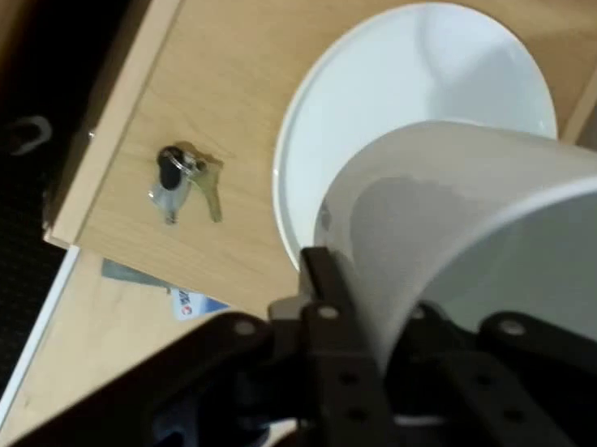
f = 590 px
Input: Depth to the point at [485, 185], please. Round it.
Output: ~13 cm.
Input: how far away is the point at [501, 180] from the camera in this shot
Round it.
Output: ~13 cm.
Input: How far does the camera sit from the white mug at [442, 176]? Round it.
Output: ~15 cm.
